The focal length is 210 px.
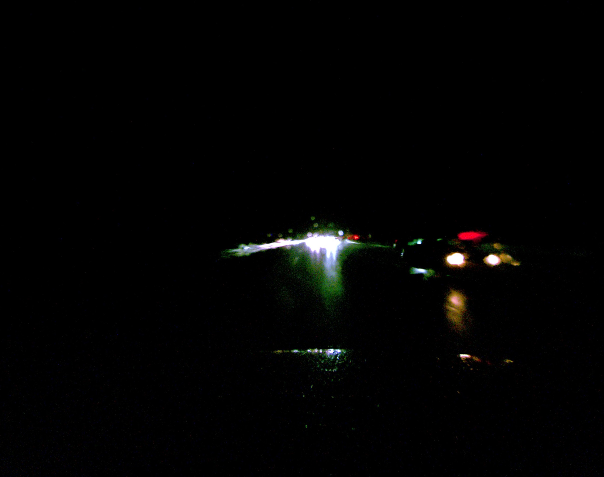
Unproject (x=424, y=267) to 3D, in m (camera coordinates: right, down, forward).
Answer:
(5.03, 1.11, 8.80)

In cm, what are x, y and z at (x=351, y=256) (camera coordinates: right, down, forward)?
(415, 133, 1816)

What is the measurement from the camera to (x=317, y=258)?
17663 mm

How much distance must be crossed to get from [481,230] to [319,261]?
52.6 m

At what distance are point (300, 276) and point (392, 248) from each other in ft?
17.4

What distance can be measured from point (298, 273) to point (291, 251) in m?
17.0

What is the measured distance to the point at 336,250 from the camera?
27.6 meters

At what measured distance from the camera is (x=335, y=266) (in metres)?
12.3

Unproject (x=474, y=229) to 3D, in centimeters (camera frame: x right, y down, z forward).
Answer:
(4059, -266, 5023)

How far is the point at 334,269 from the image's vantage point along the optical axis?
1143 centimetres

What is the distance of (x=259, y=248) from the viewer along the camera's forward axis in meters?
24.3

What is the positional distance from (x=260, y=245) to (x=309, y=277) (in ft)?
55.1

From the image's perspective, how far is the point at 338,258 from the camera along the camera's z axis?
16.6m

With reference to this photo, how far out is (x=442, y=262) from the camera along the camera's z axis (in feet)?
28.4

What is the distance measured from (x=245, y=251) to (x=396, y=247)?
12.7 meters

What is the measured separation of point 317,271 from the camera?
10.9 meters

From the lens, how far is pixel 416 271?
9041mm
